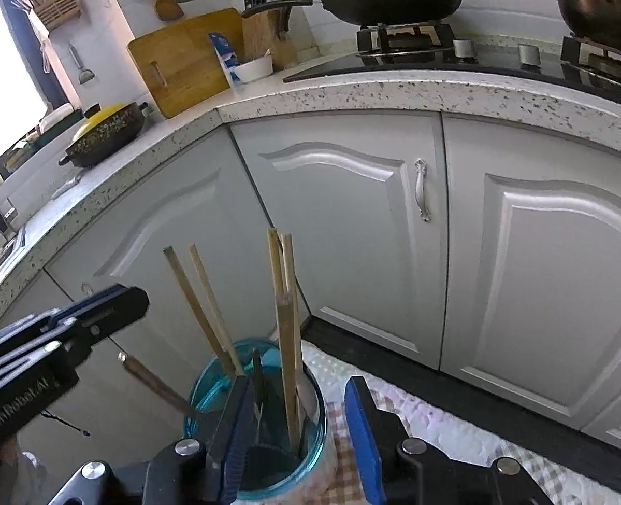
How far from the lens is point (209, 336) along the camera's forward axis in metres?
0.237

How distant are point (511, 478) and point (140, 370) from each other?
201mm

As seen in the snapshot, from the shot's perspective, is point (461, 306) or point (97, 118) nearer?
point (461, 306)

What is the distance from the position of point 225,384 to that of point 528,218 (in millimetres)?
435

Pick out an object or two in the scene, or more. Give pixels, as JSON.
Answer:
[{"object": "patterned cloth", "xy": [472, 456]}, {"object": "teal glass jar", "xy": [208, 382]}]

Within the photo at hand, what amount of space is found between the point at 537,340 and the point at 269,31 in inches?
39.72

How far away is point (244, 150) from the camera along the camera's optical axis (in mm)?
679

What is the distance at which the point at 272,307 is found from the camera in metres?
0.909

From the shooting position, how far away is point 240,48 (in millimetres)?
849

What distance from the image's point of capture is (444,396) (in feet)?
2.433

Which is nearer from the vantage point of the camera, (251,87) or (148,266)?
(148,266)

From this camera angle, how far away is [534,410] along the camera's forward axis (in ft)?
1.894

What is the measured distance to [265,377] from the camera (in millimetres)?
257

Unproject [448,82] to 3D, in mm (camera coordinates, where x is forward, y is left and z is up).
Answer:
(315, -162, 208)

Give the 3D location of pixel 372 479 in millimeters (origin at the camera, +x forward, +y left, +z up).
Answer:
(67, -17, -58)

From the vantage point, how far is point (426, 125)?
15.53 inches

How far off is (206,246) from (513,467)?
2.297ft

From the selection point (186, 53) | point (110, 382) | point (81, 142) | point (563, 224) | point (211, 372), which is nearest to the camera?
point (211, 372)
